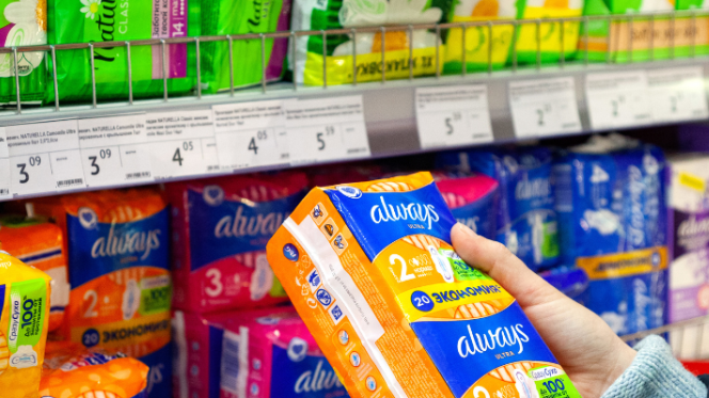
What would the blue always package at 616,228 measure tip to tip? Answer in a sentence. Answer: Judging from the image, the blue always package at 616,228 is about 161 millimeters long.
From the camera's point of view, which is nearer: the pink package at 277,388 or the blue always package at 616,228? Answer in a sentence. Answer: Between the pink package at 277,388 and the blue always package at 616,228, the one that comes first in depth is the pink package.
Distance between the blue always package at 616,228 and the pink package at 277,388 please
Answer in a sentence. Answer: The vector from the blue always package at 616,228 to the pink package at 277,388 has a length of 339 millimeters.
To pick up the blue always package at 616,228, how wide is it across? Answer in a sentence. Answer: To fit around the blue always package at 616,228, the fingers should spread 86 millimeters.
